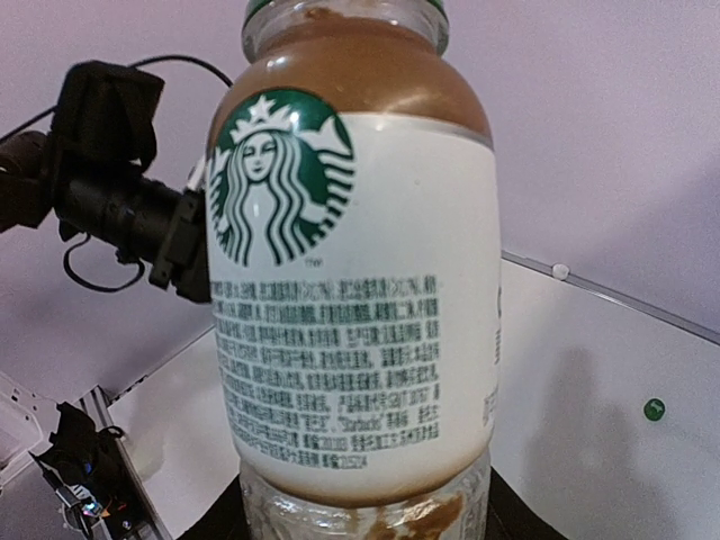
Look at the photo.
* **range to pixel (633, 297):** 555 mm
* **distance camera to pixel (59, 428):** 332 mm
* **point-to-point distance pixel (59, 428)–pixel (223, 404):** 251 mm
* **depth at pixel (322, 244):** 46 mm
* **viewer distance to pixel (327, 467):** 47 mm
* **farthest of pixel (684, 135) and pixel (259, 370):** pixel (684, 135)
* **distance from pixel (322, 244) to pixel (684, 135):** 581 mm
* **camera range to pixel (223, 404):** 529 mm
